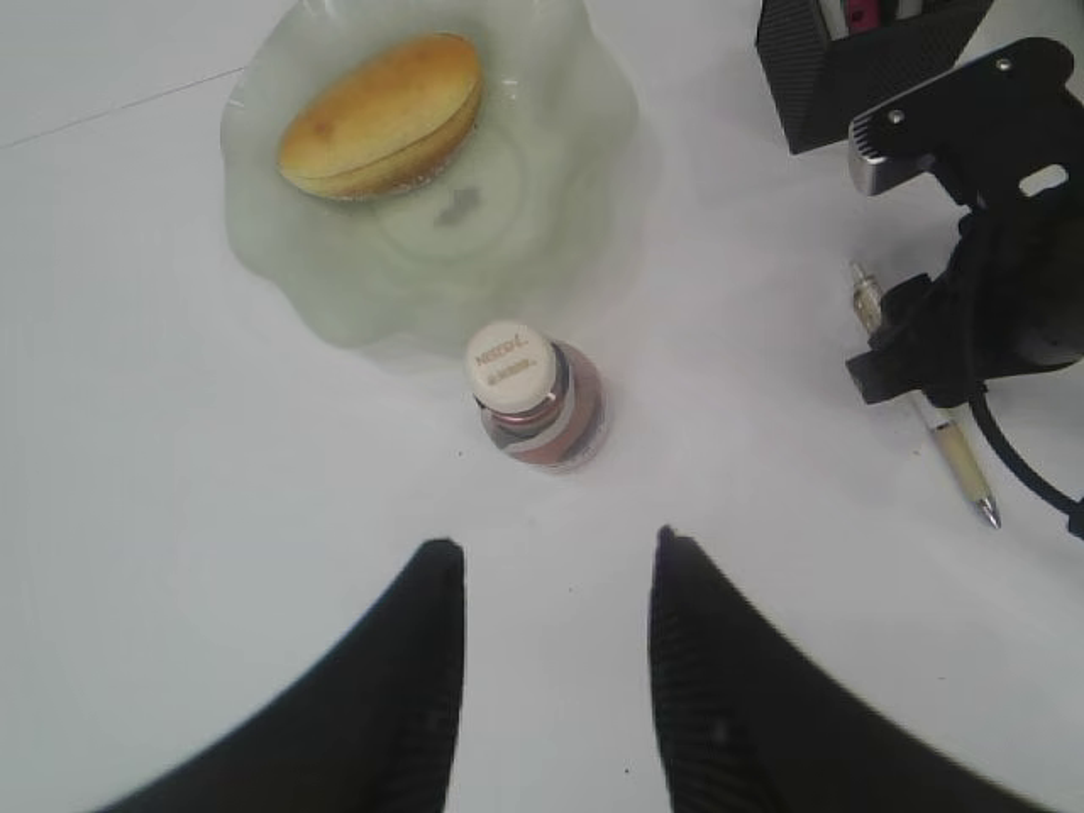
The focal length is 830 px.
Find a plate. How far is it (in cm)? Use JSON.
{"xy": [434, 261], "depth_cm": 47.4}
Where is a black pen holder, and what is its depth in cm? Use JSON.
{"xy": [825, 80], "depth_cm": 38.5}
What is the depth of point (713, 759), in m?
0.085
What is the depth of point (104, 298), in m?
0.501
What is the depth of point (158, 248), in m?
0.502
